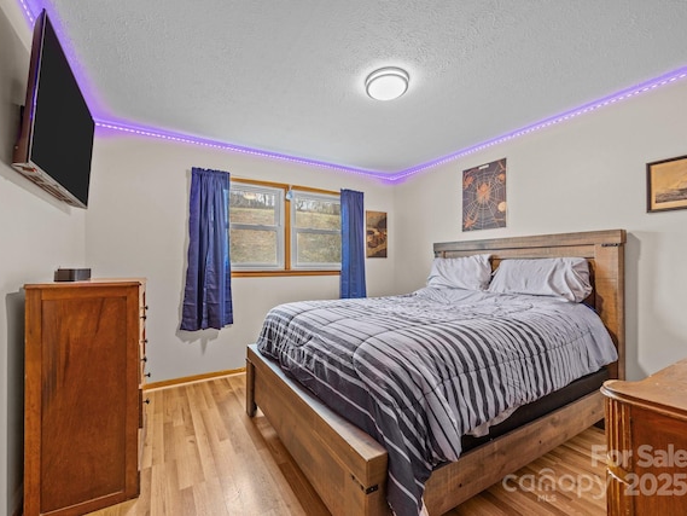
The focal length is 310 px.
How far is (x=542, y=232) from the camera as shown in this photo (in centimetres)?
286

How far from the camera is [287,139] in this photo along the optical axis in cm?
307

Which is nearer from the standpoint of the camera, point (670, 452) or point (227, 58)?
point (670, 452)

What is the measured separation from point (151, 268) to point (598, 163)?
393 centimetres

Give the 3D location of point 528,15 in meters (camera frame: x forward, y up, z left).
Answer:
(1.59, 1.22, -0.92)

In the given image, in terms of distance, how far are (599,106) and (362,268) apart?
106 inches

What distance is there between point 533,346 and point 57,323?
230 centimetres

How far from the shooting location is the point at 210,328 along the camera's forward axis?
3.03 m

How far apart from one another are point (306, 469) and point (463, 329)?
1.03 m

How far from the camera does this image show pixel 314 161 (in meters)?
3.75

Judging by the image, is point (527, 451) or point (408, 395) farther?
point (527, 451)

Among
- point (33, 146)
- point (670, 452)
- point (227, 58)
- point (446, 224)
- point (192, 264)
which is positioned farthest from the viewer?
point (446, 224)

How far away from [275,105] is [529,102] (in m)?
1.99

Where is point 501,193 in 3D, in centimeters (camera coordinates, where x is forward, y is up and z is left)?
(317, 64, -158)

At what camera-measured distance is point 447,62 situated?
1.93 meters

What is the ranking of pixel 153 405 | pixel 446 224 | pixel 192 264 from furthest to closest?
1. pixel 446 224
2. pixel 192 264
3. pixel 153 405

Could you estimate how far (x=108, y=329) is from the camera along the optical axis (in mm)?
1405

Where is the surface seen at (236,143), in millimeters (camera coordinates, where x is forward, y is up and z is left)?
(3157, 1196, 1126)

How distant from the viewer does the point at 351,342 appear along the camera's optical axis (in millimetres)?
1451

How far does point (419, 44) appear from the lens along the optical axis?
1.76 metres

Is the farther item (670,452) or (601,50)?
(601,50)

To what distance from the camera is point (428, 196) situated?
3989mm

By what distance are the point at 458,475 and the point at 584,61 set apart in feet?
8.05
